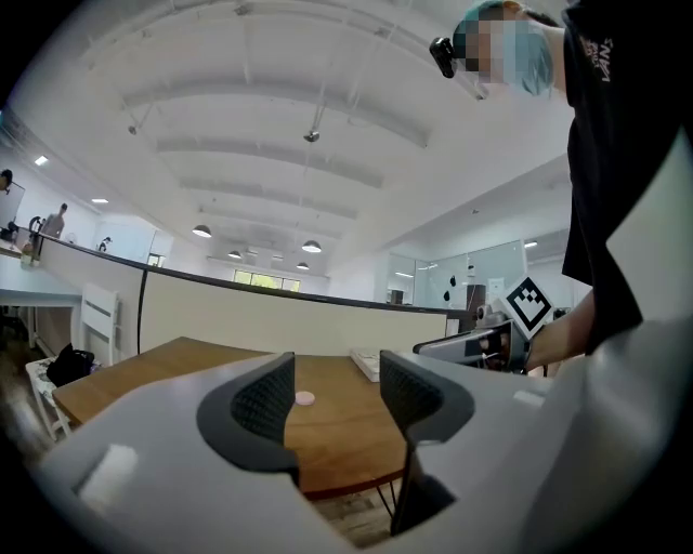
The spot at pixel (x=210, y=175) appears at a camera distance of 305 cm.
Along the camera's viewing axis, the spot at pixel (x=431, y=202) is 207 cm out.
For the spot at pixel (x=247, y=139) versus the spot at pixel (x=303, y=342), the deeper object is the spot at pixel (x=247, y=139).
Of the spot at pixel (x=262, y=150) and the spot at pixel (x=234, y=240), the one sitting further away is the spot at pixel (x=234, y=240).
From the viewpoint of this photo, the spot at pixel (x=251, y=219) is 482 cm away.
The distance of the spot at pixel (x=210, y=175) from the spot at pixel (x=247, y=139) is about 163 cm.
